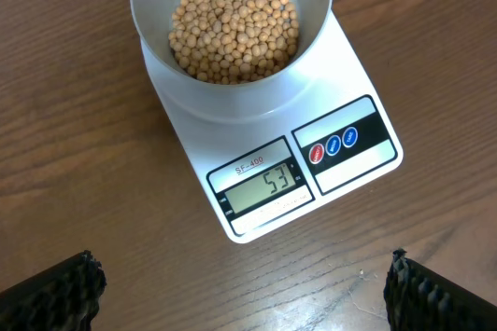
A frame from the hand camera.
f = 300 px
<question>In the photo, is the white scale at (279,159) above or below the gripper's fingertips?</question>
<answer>Above.</answer>
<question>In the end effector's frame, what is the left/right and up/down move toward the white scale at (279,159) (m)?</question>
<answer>Right: 0.026 m; down: 0.024 m.</answer>
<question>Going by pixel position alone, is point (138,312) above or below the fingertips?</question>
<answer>Below.</answer>
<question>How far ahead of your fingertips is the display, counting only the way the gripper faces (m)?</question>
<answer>Roughly 0.134 m.</answer>
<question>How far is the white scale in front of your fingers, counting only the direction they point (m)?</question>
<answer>Roughly 0.140 m.</answer>
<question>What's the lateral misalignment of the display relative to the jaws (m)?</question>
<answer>Right: 0.021 m.</answer>
